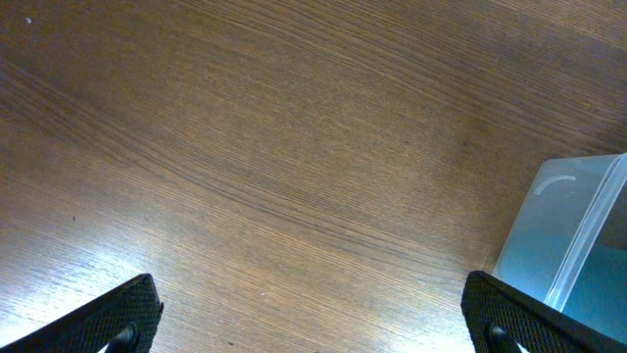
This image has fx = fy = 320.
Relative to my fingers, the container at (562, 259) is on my right.
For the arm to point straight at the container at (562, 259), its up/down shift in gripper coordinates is 7 cm down.
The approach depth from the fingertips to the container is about 9 cm.
